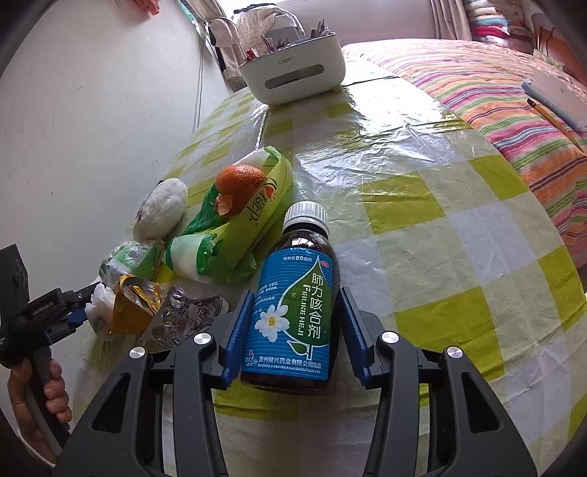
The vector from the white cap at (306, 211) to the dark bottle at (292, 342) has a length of eight centimetres.
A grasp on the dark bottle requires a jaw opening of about four centimetres.
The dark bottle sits eight centimetres from the camera.
